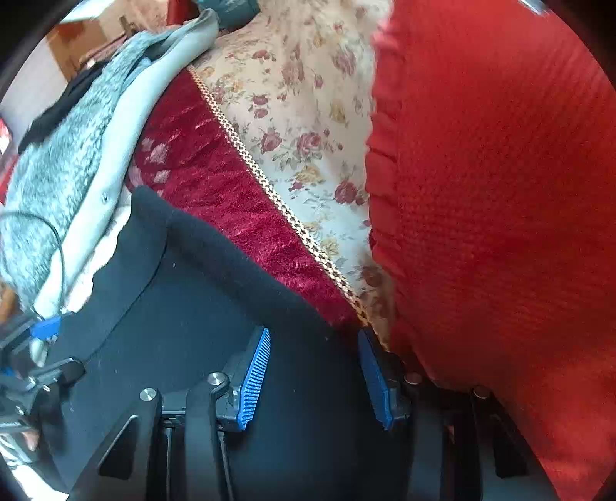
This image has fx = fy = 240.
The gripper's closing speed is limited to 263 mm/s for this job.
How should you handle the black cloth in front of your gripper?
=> Pinch a fold gently and lift slowly.
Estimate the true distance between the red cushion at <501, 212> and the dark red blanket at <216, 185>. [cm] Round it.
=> 22 cm.
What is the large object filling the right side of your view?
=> It is a bright red piece of fabric with a ruffled edge, possibly a cushion or a blanket.
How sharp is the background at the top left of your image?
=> Somewhat blurry and out of focus.
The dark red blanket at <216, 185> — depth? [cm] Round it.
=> 20 cm.
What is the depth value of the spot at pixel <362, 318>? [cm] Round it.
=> 14 cm.
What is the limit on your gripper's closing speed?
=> 263 mm/s
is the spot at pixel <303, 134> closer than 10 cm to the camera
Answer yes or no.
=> No.
